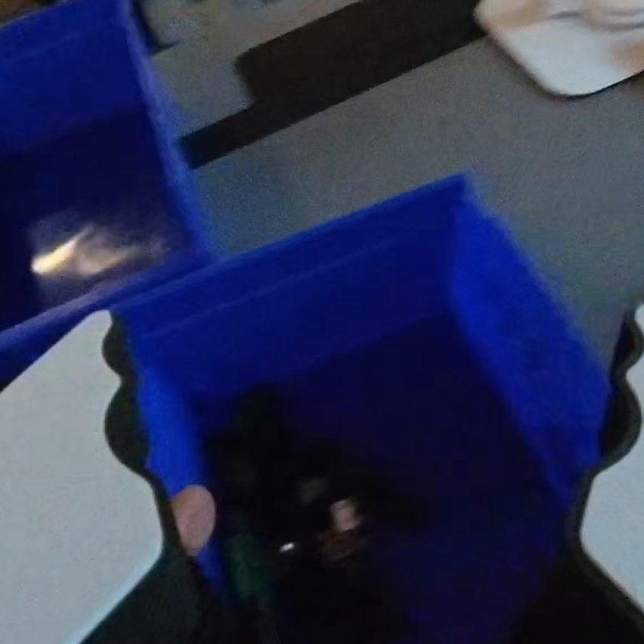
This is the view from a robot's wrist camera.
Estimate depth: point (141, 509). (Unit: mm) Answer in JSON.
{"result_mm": 79}
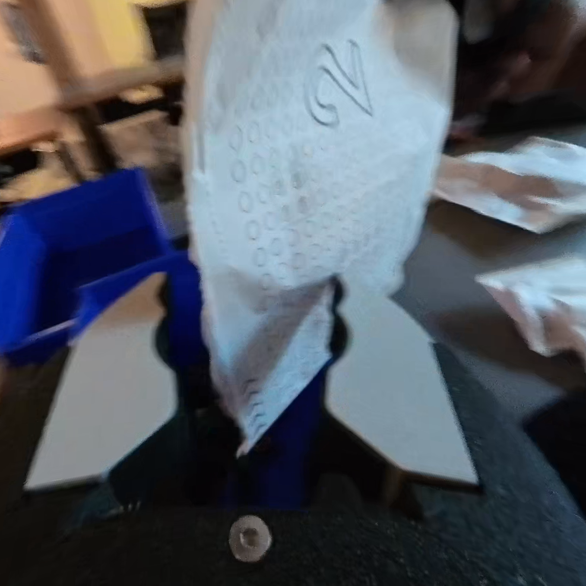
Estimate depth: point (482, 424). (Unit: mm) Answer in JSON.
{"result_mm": 75}
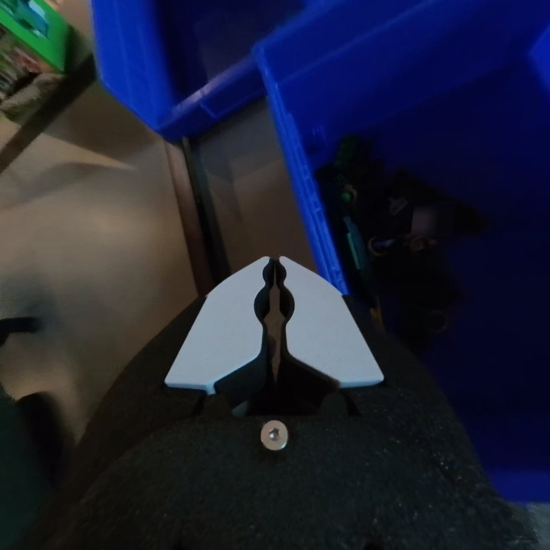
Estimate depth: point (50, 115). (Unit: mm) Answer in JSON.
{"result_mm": 367}
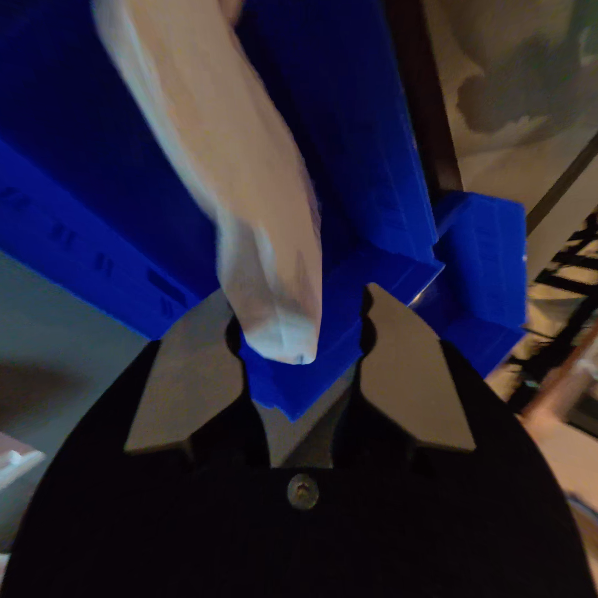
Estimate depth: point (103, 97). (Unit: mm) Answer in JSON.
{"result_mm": 179}
